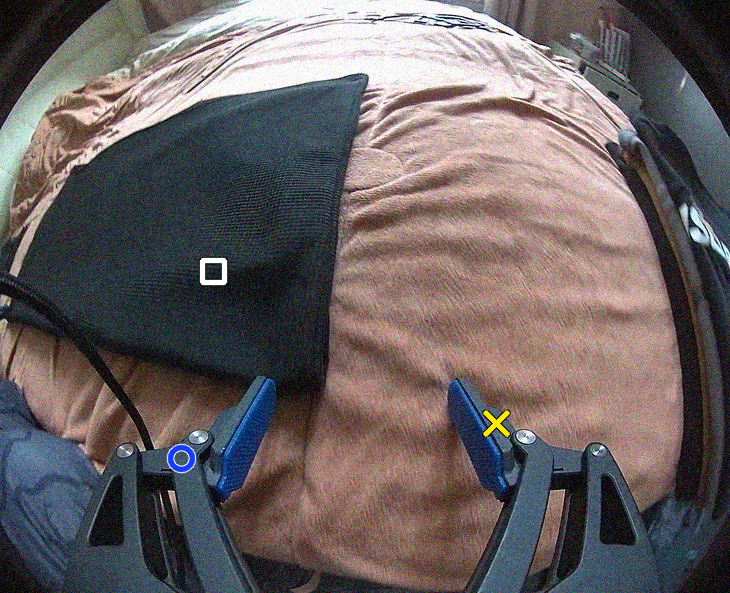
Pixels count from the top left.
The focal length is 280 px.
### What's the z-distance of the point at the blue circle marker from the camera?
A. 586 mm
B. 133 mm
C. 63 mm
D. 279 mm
C

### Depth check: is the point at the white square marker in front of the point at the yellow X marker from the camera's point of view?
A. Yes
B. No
B

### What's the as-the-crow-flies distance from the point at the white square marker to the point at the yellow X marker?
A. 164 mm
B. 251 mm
A

